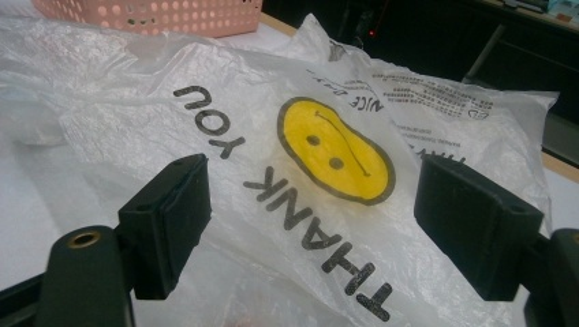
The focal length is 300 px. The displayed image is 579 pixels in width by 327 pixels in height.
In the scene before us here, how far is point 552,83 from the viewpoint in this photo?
50.16 inches

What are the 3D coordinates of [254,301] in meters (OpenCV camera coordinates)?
(-0.020, 0.081, 0.174)

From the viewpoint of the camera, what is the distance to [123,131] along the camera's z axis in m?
0.26

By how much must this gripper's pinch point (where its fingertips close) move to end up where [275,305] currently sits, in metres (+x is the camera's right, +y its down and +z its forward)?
(-0.017, 0.076, 0.063)

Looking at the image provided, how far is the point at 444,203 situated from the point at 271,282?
0.13 m

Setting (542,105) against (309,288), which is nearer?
(309,288)

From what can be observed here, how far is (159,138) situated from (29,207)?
4.09 inches

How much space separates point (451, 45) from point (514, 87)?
360mm

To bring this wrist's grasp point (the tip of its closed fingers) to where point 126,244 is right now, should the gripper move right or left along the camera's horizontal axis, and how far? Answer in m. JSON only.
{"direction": "left", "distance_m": 0.046}

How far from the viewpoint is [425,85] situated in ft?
0.89

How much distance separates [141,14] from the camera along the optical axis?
0.35 metres

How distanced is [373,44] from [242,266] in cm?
204.6

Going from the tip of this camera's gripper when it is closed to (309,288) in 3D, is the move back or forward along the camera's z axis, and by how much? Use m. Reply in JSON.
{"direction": "forward", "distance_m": 0.075}

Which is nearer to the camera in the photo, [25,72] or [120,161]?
[120,161]

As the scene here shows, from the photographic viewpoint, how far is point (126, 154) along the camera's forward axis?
0.24 m

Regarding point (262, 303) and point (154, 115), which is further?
point (154, 115)

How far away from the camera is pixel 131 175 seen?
226mm

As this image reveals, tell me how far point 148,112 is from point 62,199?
117mm

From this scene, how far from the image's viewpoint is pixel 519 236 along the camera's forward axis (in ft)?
0.23

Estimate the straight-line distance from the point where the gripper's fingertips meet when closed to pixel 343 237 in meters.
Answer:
0.12

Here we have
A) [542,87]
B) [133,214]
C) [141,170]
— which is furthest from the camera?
[542,87]

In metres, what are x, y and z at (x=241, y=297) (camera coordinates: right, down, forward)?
(-0.028, 0.079, 0.175)

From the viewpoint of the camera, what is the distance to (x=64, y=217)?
0.19 m

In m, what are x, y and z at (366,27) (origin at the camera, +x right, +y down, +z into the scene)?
(0.494, -0.864, 1.864)

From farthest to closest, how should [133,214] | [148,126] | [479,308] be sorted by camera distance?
1. [148,126]
2. [479,308]
3. [133,214]

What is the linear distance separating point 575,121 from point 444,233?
1.71 m

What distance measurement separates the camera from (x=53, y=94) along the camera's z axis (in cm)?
28.0
